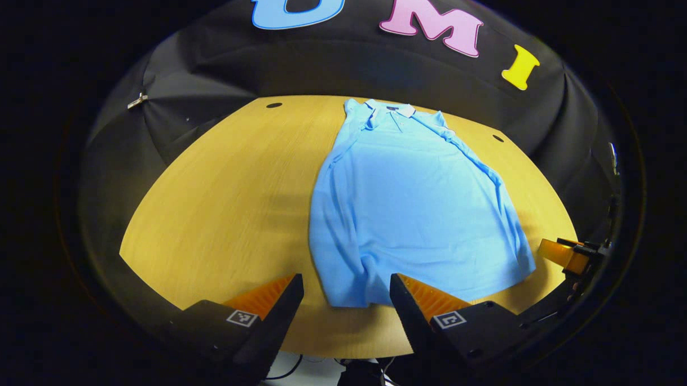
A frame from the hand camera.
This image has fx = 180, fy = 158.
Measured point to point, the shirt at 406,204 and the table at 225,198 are 248 mm apart.
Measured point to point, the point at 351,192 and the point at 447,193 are 149 mm apart.
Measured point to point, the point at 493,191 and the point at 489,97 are 556 mm apart.
